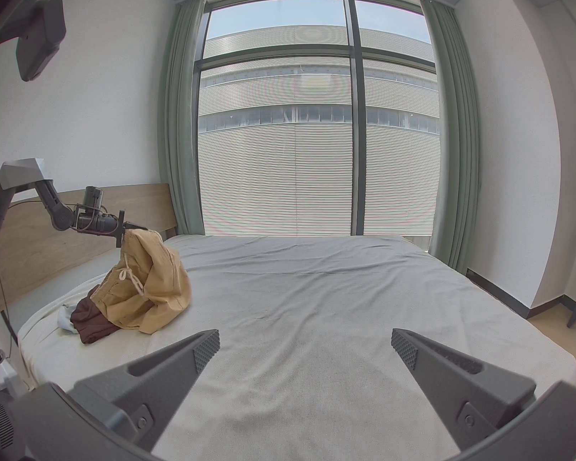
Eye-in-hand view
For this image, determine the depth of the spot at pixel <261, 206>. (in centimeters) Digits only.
162
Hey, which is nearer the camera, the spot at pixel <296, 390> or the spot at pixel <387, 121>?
spot at pixel <296, 390>
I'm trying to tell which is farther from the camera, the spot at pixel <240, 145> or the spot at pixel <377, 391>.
spot at pixel <240, 145>
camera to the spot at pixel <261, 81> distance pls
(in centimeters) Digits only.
139
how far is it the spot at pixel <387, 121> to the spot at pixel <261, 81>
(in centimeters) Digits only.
115
